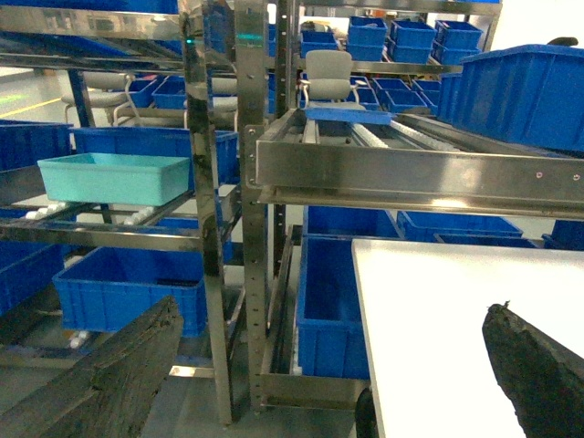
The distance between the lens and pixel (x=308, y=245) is 125.4 centimeters.
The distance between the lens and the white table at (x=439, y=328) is 47.5 centimeters.
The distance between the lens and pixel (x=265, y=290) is 90.8 centimeters.
